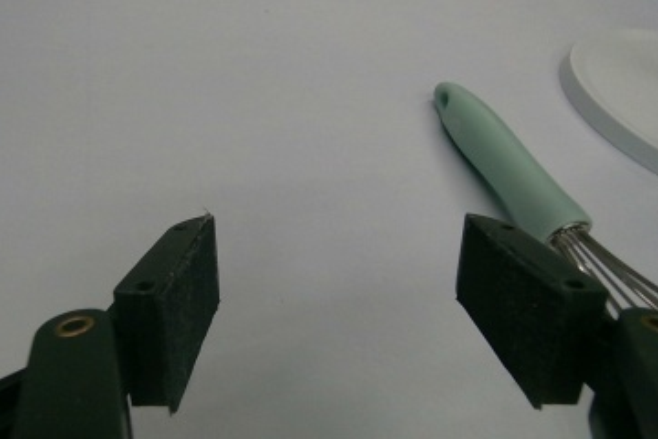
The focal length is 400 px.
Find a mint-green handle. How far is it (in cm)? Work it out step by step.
Position in the image: (543, 211)
Edges: (486, 180), (523, 147)
Size in the image = sqrt((523 - 486)^2 + (180 - 147)^2) = 50 px
Actual size ≈ 2.2 cm
Distance from the camera = focal length * actual size / size in the image = 400 * 2.2 / 50 = 17.6 cm
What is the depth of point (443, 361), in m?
0.14
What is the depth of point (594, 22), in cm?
35.8
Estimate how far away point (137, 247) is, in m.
0.16
